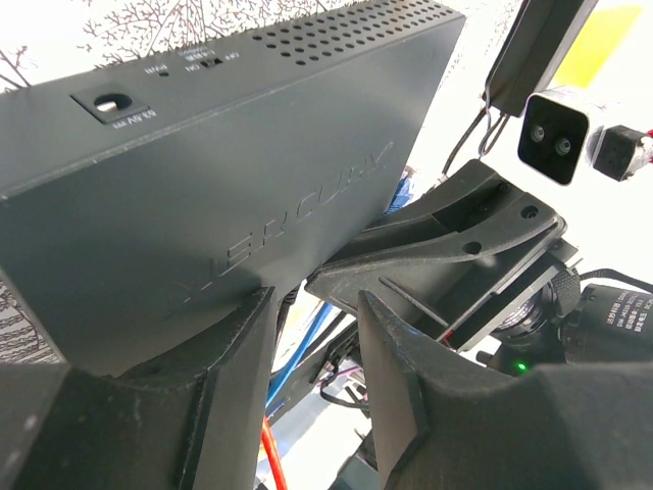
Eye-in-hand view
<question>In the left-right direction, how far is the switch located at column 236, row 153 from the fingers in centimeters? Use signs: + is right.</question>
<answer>-1.8</answer>
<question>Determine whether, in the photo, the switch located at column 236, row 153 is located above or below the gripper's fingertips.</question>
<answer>above</answer>
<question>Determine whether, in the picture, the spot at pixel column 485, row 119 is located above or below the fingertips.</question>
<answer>above</answer>
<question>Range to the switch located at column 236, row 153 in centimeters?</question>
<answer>9.2</answer>
